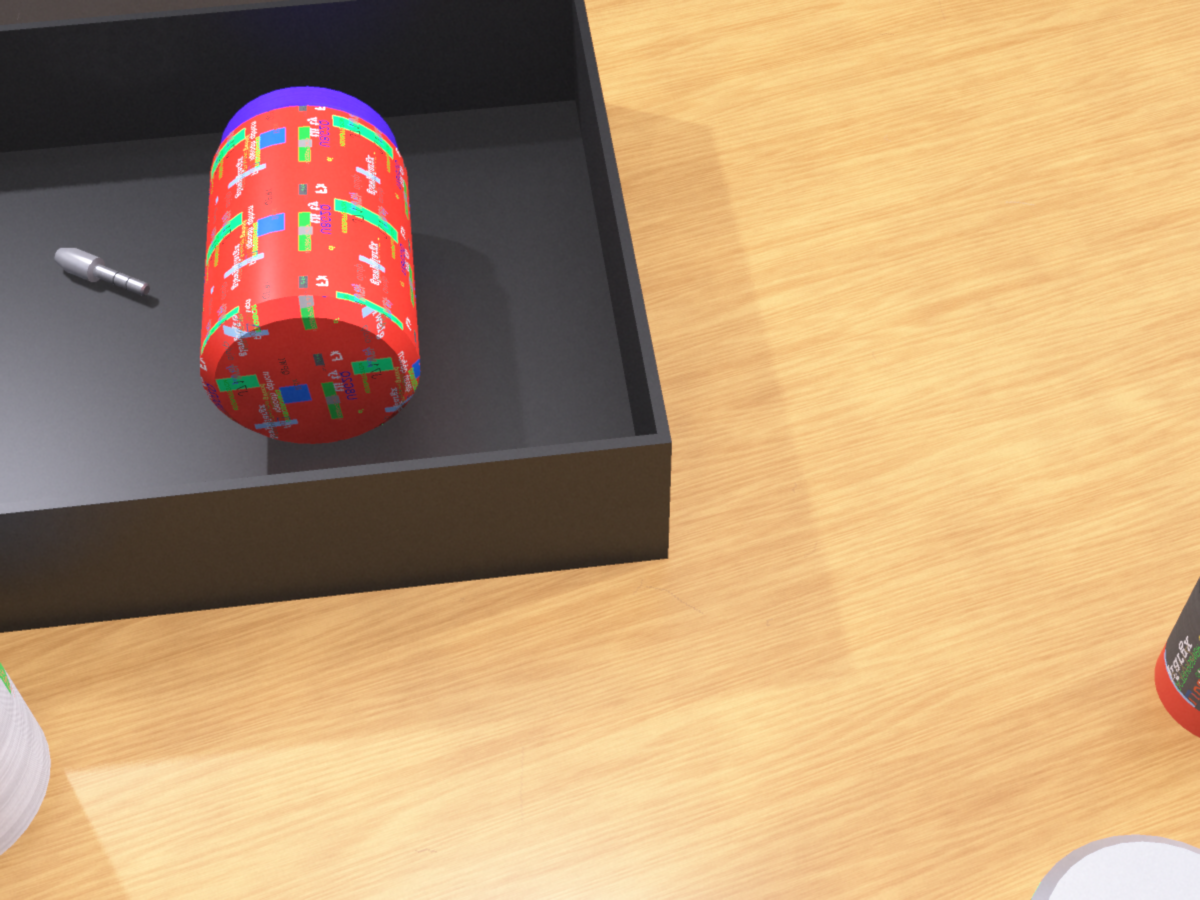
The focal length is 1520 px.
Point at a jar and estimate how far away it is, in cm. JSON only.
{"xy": [309, 270], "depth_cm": 60.0}
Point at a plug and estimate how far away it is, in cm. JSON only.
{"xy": [96, 270], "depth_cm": 71.7}
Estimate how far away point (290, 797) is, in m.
0.558
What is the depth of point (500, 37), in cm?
76.8
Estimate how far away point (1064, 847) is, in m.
0.541
